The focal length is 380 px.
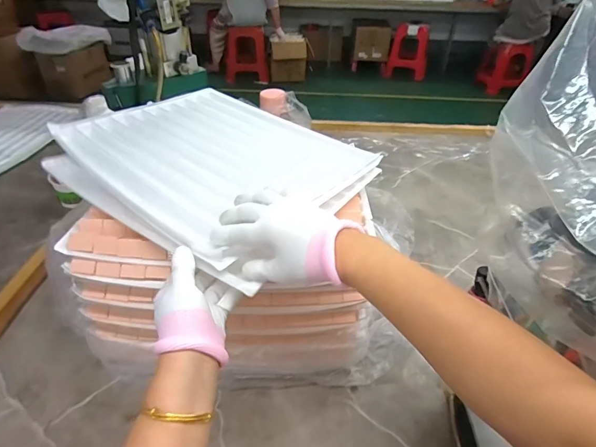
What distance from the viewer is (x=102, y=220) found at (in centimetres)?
49.1

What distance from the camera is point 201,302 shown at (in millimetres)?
348

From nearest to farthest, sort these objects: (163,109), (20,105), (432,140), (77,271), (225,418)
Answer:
(77,271) → (225,418) → (163,109) → (432,140) → (20,105)

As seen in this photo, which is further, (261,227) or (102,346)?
(102,346)

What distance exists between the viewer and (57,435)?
522 mm

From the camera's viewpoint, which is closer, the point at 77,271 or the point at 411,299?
the point at 411,299

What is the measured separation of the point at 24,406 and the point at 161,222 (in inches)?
14.19

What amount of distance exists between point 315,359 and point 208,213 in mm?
258

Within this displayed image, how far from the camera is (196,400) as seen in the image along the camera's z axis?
30.9 centimetres

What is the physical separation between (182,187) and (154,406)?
0.270 meters

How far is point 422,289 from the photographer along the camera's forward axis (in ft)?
0.993

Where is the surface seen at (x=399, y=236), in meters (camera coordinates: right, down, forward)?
(0.203, 0.026, 0.770)

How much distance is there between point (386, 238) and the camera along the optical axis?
0.695 meters

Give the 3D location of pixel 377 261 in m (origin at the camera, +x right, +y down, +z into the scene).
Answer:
(0.067, 0.032, 0.320)

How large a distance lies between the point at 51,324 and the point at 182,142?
0.374 metres

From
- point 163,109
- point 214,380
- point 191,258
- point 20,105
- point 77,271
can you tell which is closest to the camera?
point 214,380

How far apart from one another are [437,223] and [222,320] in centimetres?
63.0

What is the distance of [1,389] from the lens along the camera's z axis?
54.3 centimetres

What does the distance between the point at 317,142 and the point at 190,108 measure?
0.253 meters

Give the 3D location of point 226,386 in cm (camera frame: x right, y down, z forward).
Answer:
(-10.5, 24.1, 56.8)

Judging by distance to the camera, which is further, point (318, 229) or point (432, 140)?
point (432, 140)

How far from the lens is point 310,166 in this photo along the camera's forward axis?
56.0 centimetres

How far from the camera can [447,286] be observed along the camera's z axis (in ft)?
1.005
